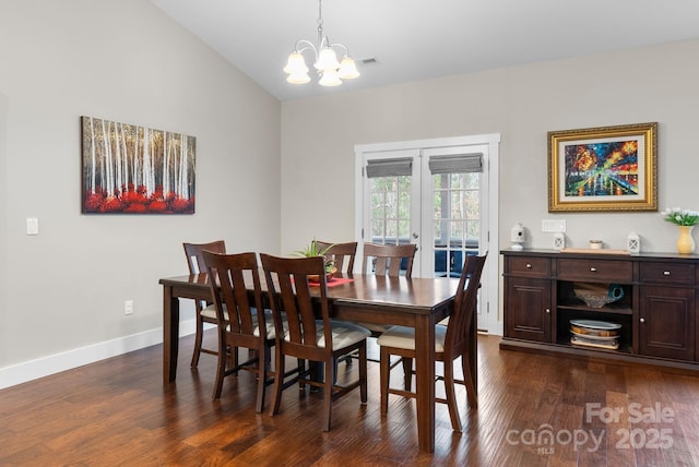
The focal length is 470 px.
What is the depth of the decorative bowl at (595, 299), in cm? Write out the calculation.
Endpoints: (574, 293), (622, 296)
Actual span ≈ 41.9 cm
Span in the image = sqrt((622 - 574)^2 + (296 - 293)^2) = 48 px
Distance from the camera = focal length * actual span / span in the image = 470 * 41.9 / 48 = 410.3 cm
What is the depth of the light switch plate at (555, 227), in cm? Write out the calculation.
Endpoints: (541, 226), (566, 226)
Actual span ≈ 24.2 cm
Span in the image = 566 - 541 = 25 px
Distance from the camera = focal length * actual span / span in the image = 470 * 24.2 / 25 = 455.0 cm
